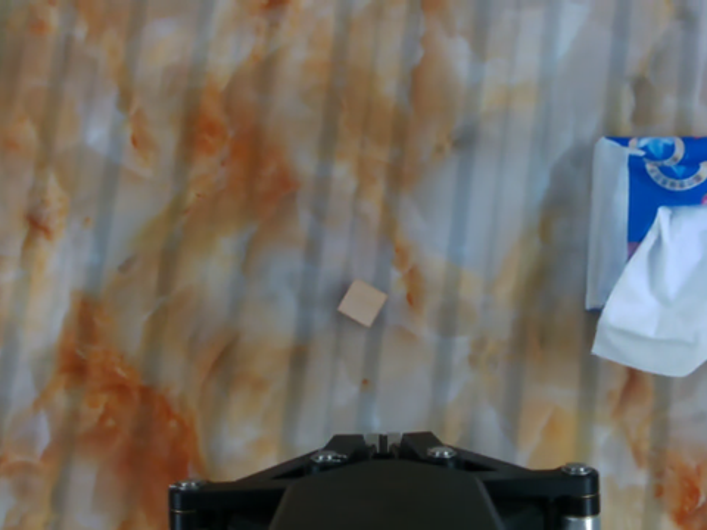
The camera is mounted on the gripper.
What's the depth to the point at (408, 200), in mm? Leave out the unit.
378
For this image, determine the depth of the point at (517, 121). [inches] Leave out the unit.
14.9
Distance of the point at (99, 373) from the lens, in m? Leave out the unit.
0.377
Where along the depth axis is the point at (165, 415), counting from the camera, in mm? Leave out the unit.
372
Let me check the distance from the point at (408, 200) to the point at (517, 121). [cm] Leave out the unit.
7.8
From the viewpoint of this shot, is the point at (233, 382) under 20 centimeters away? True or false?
False
